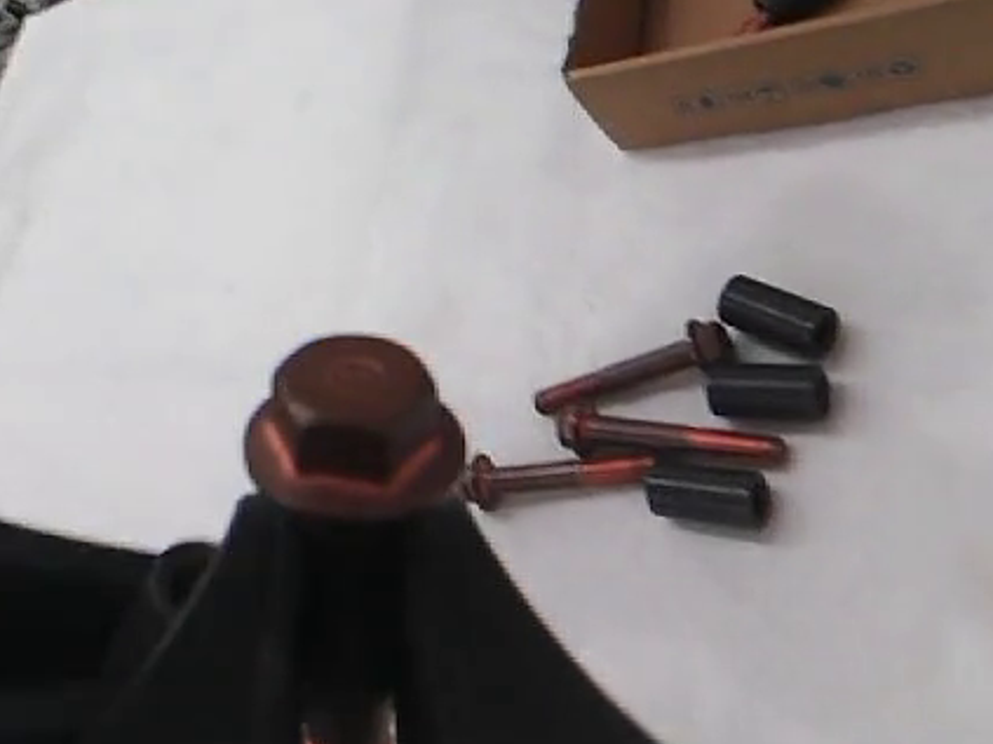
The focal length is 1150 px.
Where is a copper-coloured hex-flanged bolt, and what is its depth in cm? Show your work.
Location: (585, 430)
Edges: (556, 427), (784, 458)
Span in the image = sqrt((784 - 556)**2 + (458 - 427)**2) = 230 px
Physical span ~ 7.3 cm
Distance = focal length * physical span / span in the image = 1150 * 7.3 / 230 = 36.5 cm
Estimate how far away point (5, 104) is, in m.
0.798
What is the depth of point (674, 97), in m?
0.415
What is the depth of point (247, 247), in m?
0.568
